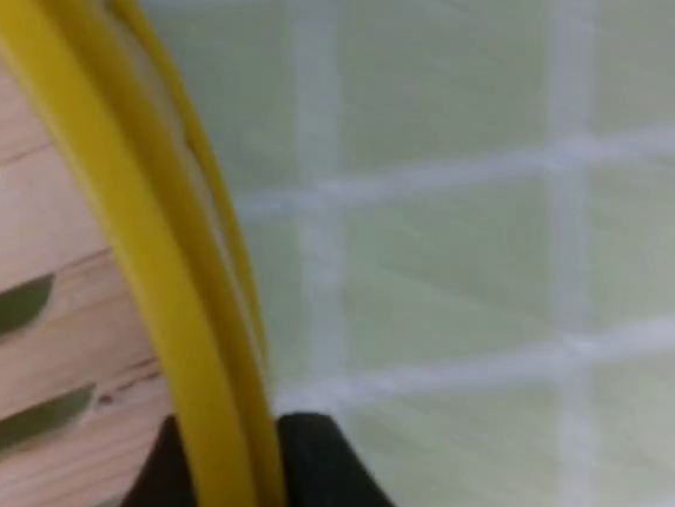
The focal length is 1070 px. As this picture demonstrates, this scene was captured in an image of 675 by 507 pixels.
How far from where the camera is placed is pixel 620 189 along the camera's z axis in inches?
7.66

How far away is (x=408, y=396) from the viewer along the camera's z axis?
0.193 m

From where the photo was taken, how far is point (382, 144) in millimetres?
179

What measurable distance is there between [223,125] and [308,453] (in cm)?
7.9

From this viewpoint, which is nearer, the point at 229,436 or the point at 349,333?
the point at 229,436

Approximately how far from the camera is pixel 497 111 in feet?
0.604

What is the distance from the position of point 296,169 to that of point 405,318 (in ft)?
0.111

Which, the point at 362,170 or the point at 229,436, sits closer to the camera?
the point at 229,436

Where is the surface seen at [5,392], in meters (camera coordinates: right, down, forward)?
(-0.042, 0.018, 0.132)

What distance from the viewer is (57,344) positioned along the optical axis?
0.132 m

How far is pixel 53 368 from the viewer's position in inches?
5.22

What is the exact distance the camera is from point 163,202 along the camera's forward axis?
0.077 metres

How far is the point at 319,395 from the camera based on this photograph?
187 mm

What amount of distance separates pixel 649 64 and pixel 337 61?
0.055 metres

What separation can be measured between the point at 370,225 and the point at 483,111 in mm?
27

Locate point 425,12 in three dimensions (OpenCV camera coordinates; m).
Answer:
(0.014, -0.039, 0.176)

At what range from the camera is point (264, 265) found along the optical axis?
178 mm

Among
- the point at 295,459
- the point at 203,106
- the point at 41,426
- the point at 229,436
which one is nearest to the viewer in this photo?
the point at 229,436

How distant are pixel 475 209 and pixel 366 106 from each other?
0.027m

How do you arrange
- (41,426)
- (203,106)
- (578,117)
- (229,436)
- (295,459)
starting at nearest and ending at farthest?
(229,436), (295,459), (41,426), (203,106), (578,117)

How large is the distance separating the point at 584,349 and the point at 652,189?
0.101 feet

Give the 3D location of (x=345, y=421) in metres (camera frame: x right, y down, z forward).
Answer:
(0.001, 0.029, 0.190)

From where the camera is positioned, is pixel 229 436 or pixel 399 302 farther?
pixel 399 302
